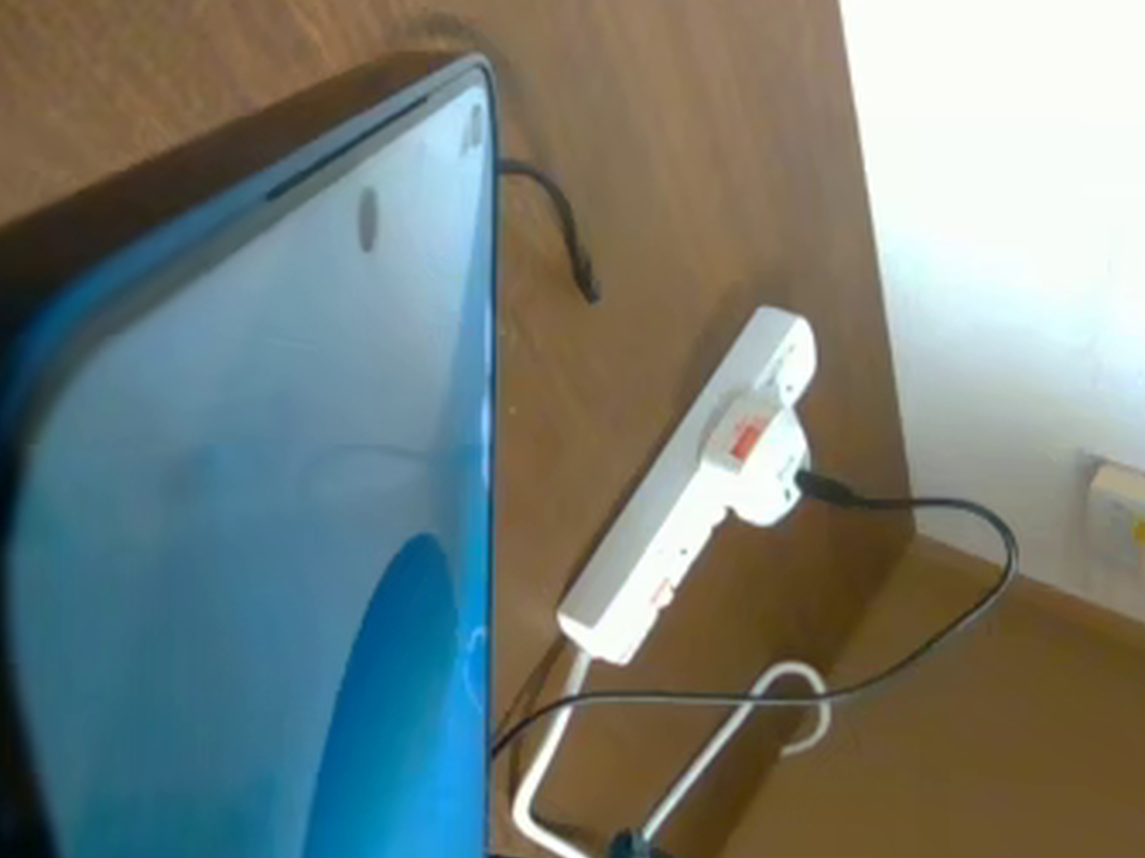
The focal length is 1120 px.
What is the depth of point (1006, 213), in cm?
58.4
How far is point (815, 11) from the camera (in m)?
0.52
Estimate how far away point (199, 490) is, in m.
0.04
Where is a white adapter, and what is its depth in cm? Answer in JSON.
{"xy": [736, 456], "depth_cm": 54.6}
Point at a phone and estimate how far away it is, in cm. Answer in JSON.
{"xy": [121, 534], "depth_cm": 3.9}
